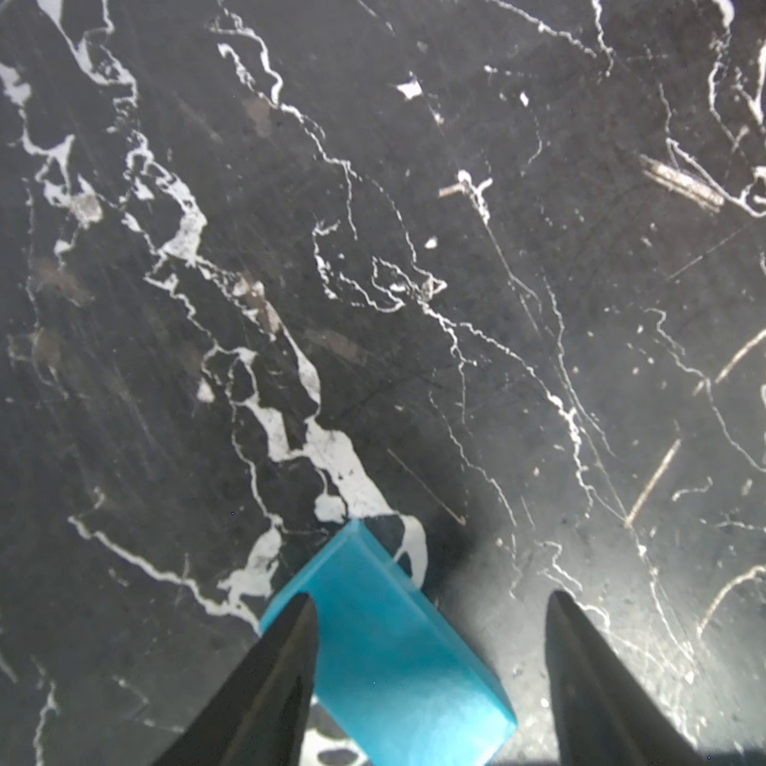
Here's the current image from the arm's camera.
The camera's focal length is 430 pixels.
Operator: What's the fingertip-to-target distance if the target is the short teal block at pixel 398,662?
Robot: About 0.014 metres
